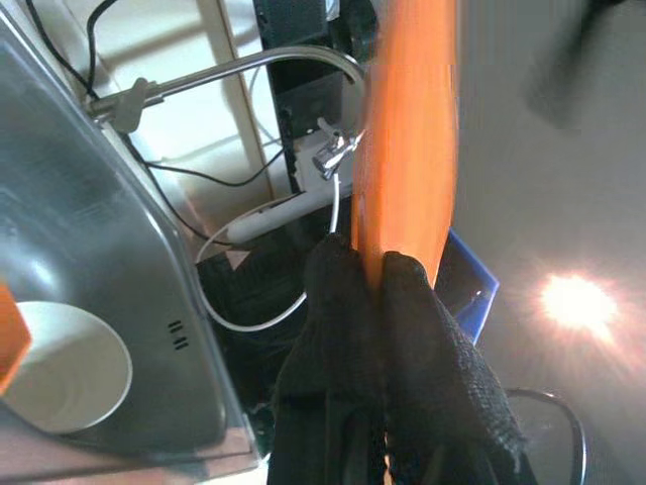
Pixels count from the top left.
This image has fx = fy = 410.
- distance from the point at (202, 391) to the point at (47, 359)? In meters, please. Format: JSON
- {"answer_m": 0.184}
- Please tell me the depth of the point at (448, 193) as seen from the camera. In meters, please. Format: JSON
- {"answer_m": 0.167}
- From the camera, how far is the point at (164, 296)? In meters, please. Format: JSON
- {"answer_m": 0.587}
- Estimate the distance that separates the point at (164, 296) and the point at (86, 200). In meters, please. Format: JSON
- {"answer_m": 0.168}
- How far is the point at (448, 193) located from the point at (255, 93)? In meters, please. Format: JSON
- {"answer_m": 0.497}
